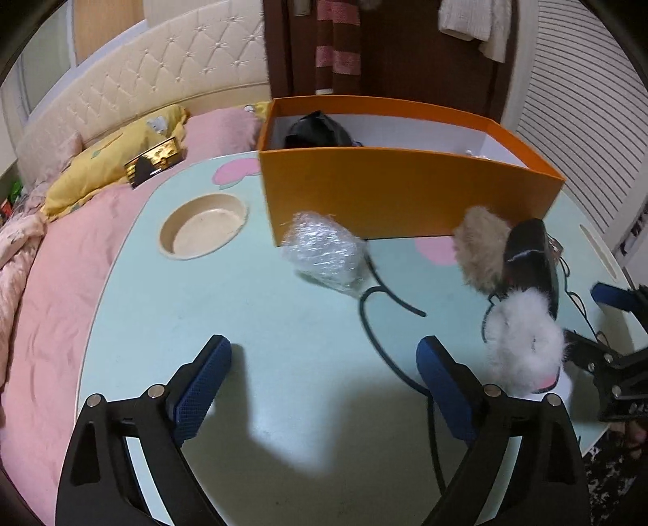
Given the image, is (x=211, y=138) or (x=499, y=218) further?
(x=211, y=138)

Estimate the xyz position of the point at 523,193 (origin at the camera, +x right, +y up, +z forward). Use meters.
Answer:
(0.146, 0.056, 0.130)

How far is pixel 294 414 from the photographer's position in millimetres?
99

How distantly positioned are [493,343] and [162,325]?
0.193 meters

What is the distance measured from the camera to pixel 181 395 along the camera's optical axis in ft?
0.215

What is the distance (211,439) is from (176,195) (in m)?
0.218

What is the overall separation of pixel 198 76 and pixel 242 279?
807 millimetres

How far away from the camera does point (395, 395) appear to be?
0.103 m

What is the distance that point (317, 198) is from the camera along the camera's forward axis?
128 millimetres

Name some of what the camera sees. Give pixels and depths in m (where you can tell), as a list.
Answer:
- pink bed (49, 324)
- thin black cable (365, 319)
- black pouch (531, 259): 0.093 m
- tan pom (480, 249): 0.123 m
- orange box (405, 194): 0.130 m

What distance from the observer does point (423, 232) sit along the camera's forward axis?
0.520 feet

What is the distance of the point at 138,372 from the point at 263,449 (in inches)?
3.33

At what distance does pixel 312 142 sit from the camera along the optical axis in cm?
14.9

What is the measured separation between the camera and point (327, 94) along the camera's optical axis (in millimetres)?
546

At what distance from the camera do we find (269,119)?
147 mm

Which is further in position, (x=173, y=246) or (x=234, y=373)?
(x=173, y=246)

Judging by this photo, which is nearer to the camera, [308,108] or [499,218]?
[499,218]

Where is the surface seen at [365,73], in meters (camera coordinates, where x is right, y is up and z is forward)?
(0.126, 0.576, 0.548)
